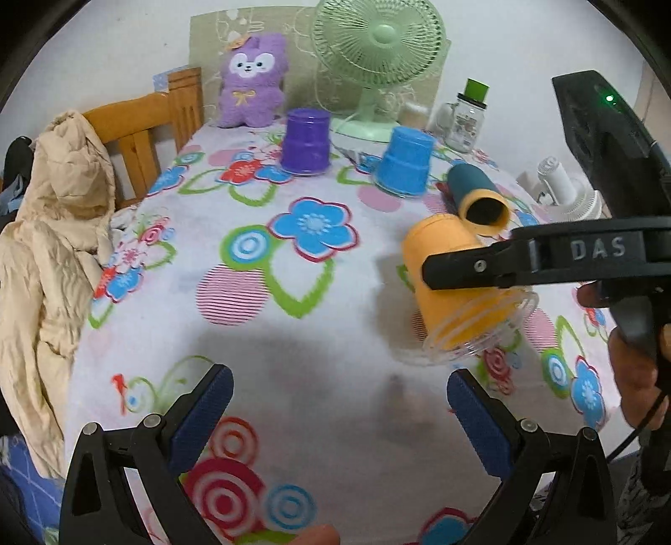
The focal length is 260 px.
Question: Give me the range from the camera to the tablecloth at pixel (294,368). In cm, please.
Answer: 16 centimetres

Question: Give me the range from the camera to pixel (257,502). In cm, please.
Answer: 10 centimetres

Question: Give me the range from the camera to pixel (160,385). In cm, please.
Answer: 13 centimetres

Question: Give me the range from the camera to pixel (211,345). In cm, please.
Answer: 16 centimetres

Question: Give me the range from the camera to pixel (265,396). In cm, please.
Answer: 14 centimetres

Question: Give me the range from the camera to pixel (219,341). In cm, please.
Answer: 16 centimetres

